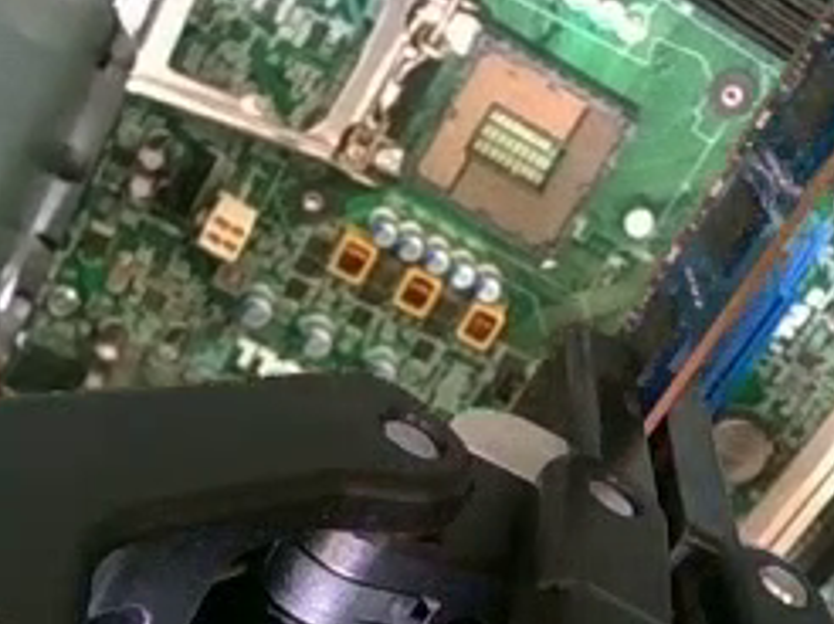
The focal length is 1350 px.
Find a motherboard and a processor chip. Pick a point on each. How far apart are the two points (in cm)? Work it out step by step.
Motherboard: at (574, 8), depth ≈ 31.1 cm
Processor chip: at (520, 147), depth ≈ 32.8 cm
Gap in the image plane ≈ 3.1 cm
Depth gap = 32.8 − 31.1 = 1.7 cm
Straight-line distance = √(gap in the image plane² + depth gap²) = √(3.1² + 1.7²) = 3.5 cm
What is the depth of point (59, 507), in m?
0.08
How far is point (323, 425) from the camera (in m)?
0.11
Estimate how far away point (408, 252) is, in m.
0.33
